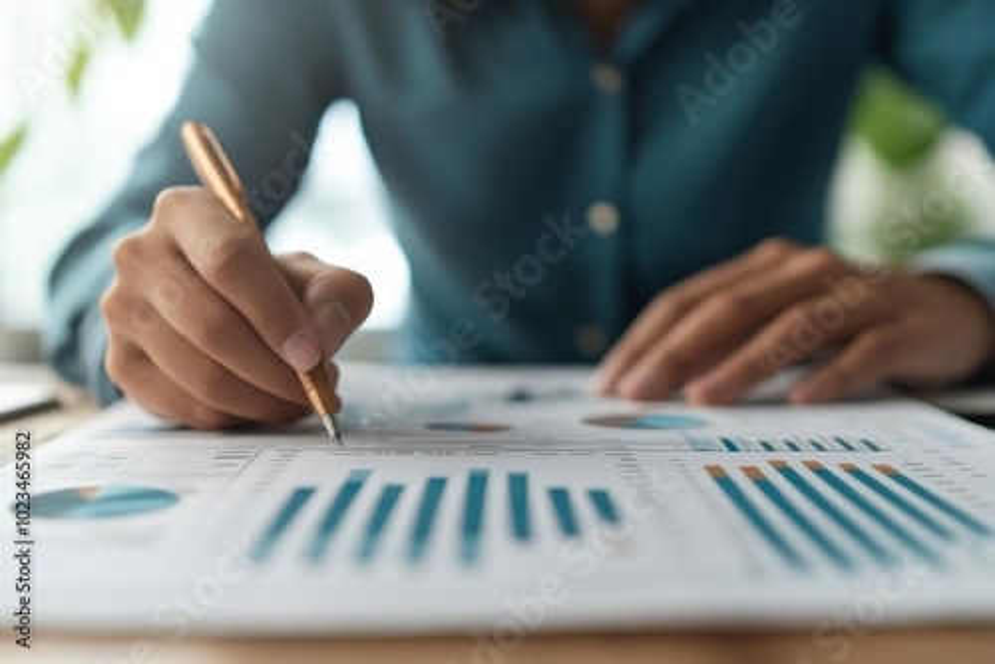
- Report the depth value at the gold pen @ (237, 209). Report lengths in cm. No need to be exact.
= 49
